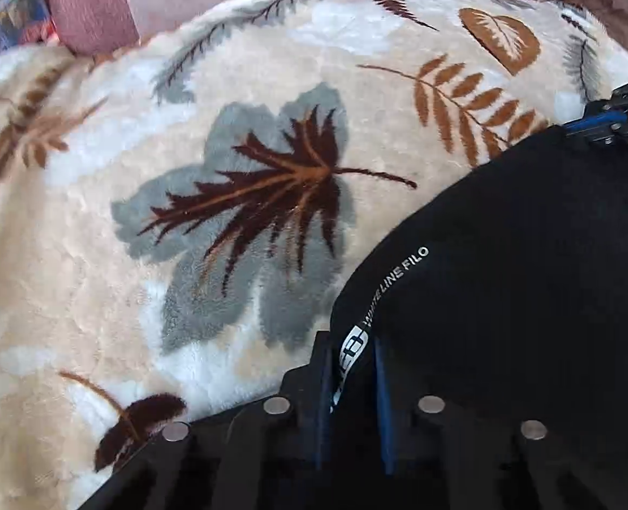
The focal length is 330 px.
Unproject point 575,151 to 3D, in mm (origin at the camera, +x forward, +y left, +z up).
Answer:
(171, -181, 74)

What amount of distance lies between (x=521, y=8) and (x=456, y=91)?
0.353 metres

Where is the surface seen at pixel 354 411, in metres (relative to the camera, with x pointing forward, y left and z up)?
(0.110, -0.014, -0.057)

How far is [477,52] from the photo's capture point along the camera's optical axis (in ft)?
0.778

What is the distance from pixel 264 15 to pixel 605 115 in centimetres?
30.2

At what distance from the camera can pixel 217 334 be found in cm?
13.4

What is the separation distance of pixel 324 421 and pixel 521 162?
18.5cm

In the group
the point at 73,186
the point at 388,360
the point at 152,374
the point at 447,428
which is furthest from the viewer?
the point at 73,186

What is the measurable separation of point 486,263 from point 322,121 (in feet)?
0.400

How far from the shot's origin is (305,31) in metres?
0.234

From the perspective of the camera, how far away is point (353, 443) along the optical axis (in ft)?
0.345

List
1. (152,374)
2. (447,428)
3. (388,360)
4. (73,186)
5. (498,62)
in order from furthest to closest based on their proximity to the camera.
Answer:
(498,62) → (73,186) → (152,374) → (388,360) → (447,428)

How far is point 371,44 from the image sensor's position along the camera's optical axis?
8.96 inches

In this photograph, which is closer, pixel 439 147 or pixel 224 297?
pixel 224 297

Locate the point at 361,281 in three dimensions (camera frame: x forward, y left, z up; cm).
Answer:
(13.7, -2.0, -1.1)

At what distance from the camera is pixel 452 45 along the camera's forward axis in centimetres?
23.5

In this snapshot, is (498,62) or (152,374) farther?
(498,62)

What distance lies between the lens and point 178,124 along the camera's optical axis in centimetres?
18.6

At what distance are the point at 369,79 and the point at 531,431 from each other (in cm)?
22.2

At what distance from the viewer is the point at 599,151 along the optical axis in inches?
6.55

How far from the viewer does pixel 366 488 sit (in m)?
0.096

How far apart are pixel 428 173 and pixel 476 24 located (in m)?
0.263

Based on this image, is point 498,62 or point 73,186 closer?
point 73,186
